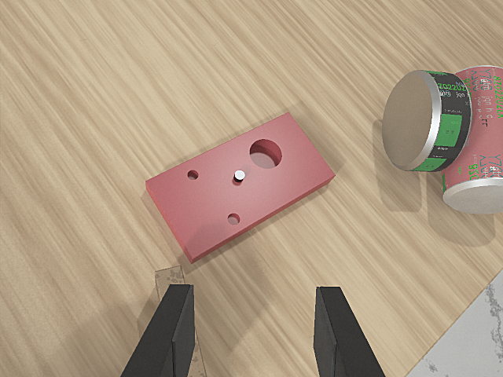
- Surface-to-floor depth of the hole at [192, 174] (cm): 0.7
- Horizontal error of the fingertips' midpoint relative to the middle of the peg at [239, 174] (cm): 12.7
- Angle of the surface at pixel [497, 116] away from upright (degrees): 77
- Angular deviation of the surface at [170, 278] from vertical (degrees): 90
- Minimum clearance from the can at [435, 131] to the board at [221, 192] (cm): 5.8
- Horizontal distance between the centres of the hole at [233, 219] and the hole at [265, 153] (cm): 6.5
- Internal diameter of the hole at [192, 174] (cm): 0.9
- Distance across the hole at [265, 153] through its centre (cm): 2.8
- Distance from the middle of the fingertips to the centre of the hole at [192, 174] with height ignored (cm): 12.5
